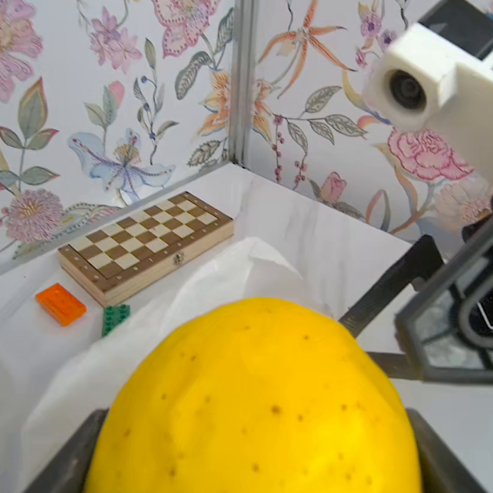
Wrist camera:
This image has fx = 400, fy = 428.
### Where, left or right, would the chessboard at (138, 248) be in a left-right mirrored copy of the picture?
right

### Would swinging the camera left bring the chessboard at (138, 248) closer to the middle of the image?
yes

